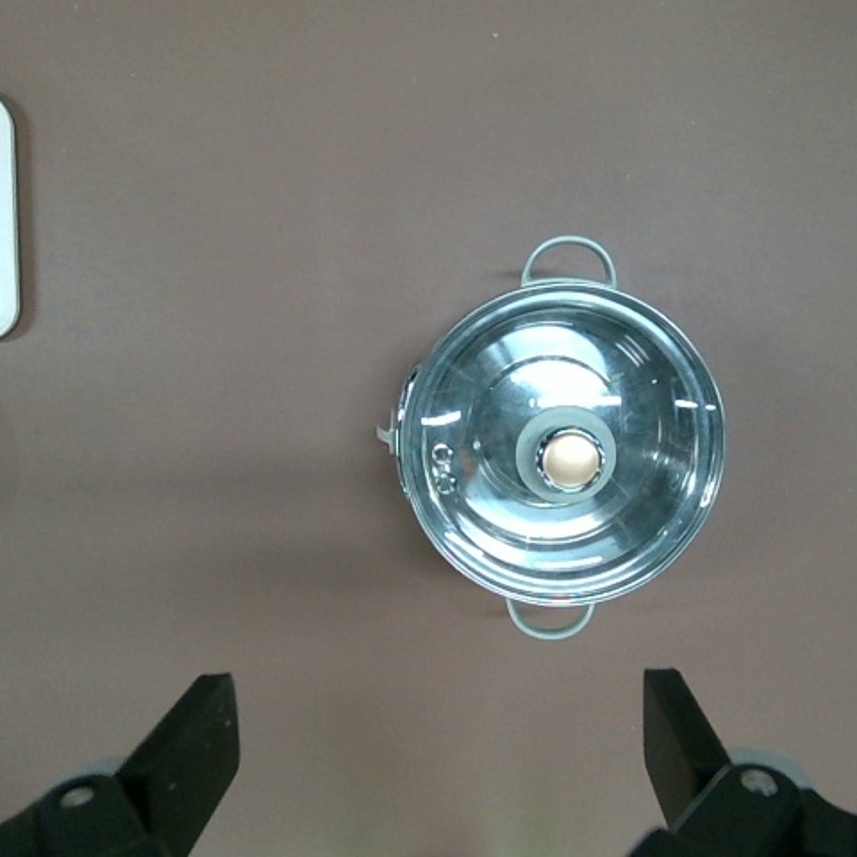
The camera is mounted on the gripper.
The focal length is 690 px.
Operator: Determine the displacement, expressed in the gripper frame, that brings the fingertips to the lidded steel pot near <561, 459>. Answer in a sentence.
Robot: Using the gripper's own axes, the move from the fingertips to the lidded steel pot near <561, 459> is 6.5 centimeters to the right, 0.5 centimeters up and 30.9 centimeters forward.
